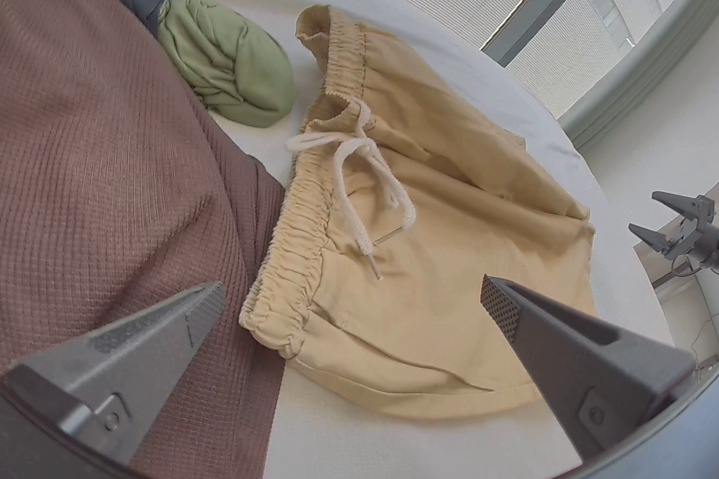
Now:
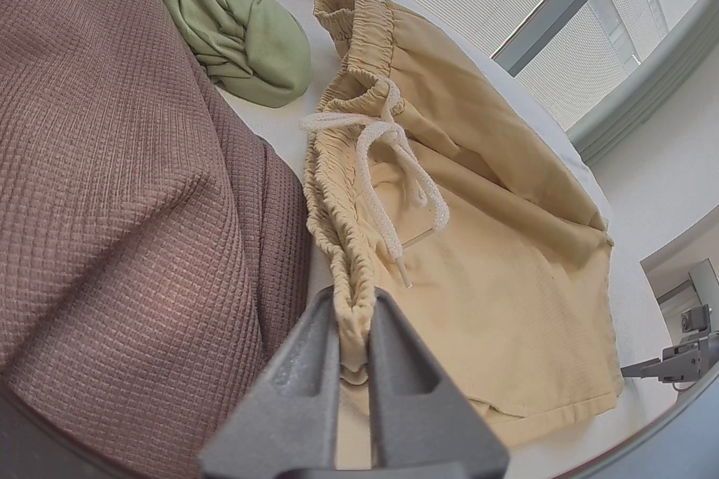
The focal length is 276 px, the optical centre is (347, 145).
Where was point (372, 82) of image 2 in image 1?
[346, 104]
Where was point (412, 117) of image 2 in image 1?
[383, 131]
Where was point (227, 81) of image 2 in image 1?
[221, 108]
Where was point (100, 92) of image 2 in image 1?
[123, 139]
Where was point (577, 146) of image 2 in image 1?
[571, 131]
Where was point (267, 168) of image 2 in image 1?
[259, 185]
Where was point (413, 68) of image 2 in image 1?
[384, 87]
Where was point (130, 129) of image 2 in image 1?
[150, 167]
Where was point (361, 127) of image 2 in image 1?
[338, 143]
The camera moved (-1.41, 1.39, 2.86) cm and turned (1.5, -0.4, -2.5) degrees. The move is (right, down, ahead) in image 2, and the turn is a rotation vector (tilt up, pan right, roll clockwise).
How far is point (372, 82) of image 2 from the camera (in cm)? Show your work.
Same point in image 1: (346, 104)
Lens distortion: small
Without the rotation = (346, 104) rotated by (-1.5, 0.4, 2.5) degrees = (350, 111)
Disparity in y = 111 − 82 = 29 px
Pixels from centre = 111 − 145 = -34 px
Depth = (focal length × move down − pixels from centre × move ahead) / disparity = (276 × 1.39 − (-34) × 2.86) / 29 = (383.64 − (-97.24)) / 29 = 480.88 / 29 = 16.6 cm
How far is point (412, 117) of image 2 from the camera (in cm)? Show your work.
Same point in image 1: (383, 131)
Lens distortion: small
Without the rotation = (383, 131) rotated by (-1.5, 0.4, 2.5) degrees = (385, 140)
Disparity in x = 385 − 412 = -27 px
Pixels from centre = 385 − 347 = 38 px
Depth = (focal length × move right − pixels from centre × move ahead) / disparity = (276 × (-1.41) − 38 × 2.86) / (-27) = (-389.16 − 108.68) / (-27) = -497.84 / (-27) = 18.4 cm
